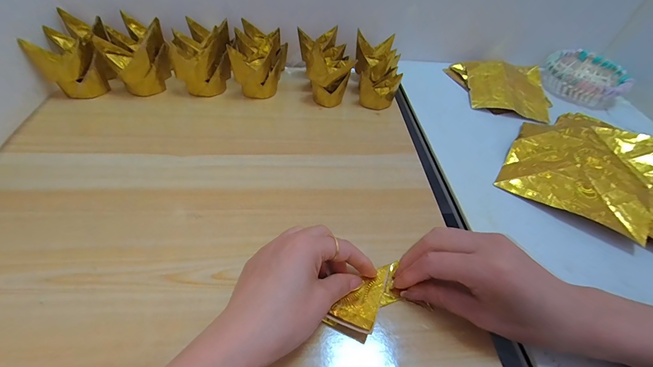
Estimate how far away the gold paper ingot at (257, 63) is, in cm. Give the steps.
Edge pixels: (246, 20), (246, 97)
Real span ≈ 10.9 cm
Apparent span = 97 - 20 = 77 px
Focal length ≈ 290 px
Distance from the camera = focal length · real span / apparent span = 290 · 10.9 / 77 = 41.1 cm
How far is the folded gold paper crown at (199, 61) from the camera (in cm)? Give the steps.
Edge pixels: (192, 19), (192, 95)
Real span ≈ 10.6 cm
Apparent span = 95 - 19 = 76 px
Distance from the camera = focal length · real span / apparent span = 290 · 10.6 / 76 = 40.4 cm
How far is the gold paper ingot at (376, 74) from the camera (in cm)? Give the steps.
Edge pixels: (389, 37), (384, 109)
Real span ≈ 10.5 cm
Apparent span = √((389 - 384)² + (109 - 37)²) = 72 px
Distance from the camera = focal length · real span / apparent span = 290 · 10.5 / 72 = 42.3 cm
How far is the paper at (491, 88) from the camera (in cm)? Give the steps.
Edge pixels: (444, 72), (542, 86)
Real span ≈ 15.3 cm
Apparent span = √((542 - 444)² + (86 - 72)²) = 99 px
Distance from the camera = focal length · real span / apparent span = 290 · 15.3 / 99 = 44.8 cm
